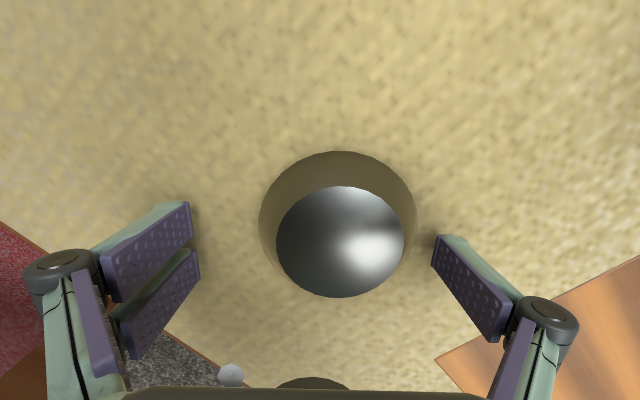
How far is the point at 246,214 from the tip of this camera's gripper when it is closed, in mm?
40

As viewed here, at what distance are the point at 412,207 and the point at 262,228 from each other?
0.076 metres

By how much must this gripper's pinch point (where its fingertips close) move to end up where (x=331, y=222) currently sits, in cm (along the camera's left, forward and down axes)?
(-0.7, -1.8, -1.3)

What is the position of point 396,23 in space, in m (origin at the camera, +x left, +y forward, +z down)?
(-0.031, 0.105, -0.072)

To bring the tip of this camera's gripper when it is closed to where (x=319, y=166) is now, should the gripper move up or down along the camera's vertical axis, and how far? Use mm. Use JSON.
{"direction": "up", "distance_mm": 38}

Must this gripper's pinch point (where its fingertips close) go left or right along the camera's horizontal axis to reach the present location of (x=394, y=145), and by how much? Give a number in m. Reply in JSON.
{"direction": "right", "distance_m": 0.038}

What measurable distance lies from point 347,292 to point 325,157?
0.222 ft

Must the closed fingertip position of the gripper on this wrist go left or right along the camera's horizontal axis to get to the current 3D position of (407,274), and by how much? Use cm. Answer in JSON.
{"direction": "right", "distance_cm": 5.3}

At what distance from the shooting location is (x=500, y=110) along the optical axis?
0.117 m

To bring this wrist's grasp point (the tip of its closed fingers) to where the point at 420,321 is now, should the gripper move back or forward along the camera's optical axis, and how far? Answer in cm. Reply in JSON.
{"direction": "forward", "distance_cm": 3.0}

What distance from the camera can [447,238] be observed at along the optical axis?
12.2cm

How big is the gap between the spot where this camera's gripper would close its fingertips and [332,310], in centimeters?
5.4

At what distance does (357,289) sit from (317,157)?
6.8cm

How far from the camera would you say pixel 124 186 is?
0.130 meters

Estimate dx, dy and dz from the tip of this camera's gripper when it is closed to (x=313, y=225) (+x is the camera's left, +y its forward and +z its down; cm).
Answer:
(0.0, -1.7, -1.2)

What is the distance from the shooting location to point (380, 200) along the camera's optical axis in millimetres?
112

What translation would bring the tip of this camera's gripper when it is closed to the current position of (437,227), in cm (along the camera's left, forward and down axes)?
(-6.6, 0.7, -0.8)

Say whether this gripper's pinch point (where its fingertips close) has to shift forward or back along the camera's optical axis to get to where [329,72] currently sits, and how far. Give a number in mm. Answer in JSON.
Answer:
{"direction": "back", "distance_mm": 19}

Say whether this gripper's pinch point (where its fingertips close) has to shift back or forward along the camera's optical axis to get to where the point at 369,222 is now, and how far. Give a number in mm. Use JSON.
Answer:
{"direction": "back", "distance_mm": 17}

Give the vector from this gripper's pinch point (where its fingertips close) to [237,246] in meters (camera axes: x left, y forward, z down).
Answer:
(0.043, 0.012, 0.003)
